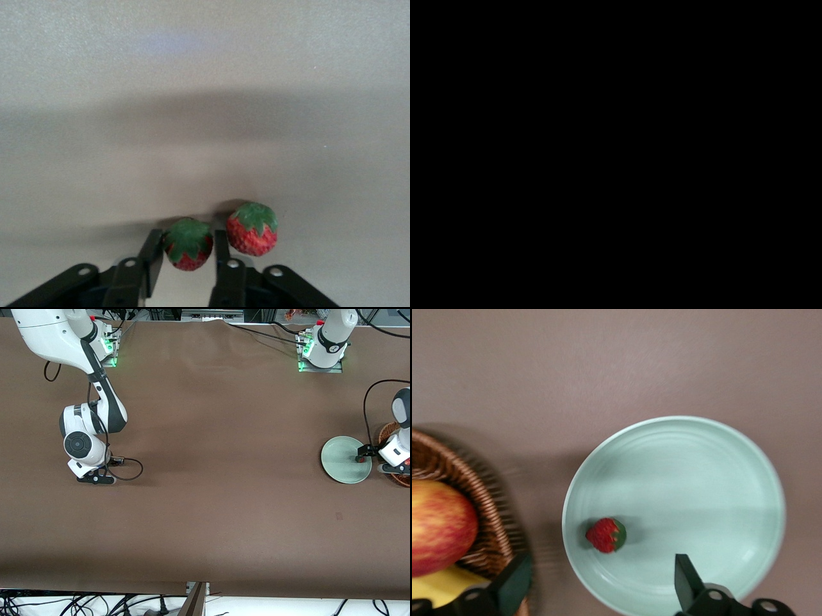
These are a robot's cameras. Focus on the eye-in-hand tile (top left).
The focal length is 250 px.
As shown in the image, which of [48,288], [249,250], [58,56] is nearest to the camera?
[48,288]

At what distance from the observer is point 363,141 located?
0.534 ft

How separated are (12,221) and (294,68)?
0.627 ft

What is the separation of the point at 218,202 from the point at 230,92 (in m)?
0.07

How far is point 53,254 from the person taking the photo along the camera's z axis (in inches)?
6.24

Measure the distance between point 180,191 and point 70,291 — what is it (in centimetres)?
7.7

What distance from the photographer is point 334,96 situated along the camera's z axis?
0.495 feet

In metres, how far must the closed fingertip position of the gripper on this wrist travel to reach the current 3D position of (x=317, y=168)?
0.10

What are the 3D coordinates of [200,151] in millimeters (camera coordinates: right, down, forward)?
(-4, -2, 150)

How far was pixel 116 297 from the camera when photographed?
86 mm

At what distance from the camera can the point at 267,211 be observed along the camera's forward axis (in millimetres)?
155

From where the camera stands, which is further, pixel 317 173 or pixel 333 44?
pixel 317 173

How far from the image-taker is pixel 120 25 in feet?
0.41

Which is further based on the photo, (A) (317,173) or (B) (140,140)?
(A) (317,173)

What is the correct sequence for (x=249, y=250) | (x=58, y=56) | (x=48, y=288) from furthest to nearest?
(x=249, y=250) → (x=58, y=56) → (x=48, y=288)

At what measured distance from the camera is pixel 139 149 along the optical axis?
0.14 metres

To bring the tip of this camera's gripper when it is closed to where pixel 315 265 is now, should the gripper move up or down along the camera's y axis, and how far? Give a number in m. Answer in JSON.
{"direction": "down", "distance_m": 0.026}

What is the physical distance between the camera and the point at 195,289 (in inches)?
7.16

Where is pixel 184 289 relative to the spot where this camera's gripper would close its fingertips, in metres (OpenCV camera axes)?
(-0.006, 0.040, 0.017)

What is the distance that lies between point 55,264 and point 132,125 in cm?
10.8

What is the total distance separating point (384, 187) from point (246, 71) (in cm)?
13.2

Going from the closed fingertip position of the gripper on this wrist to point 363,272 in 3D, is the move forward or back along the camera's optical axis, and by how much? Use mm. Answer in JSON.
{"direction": "forward", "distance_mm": 35}

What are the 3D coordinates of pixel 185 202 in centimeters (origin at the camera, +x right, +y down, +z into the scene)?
(-1.4, 3.1, 15.9)

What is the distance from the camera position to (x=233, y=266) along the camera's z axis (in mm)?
114

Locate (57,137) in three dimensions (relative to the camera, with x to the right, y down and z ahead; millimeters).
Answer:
(-83, -9, 137)
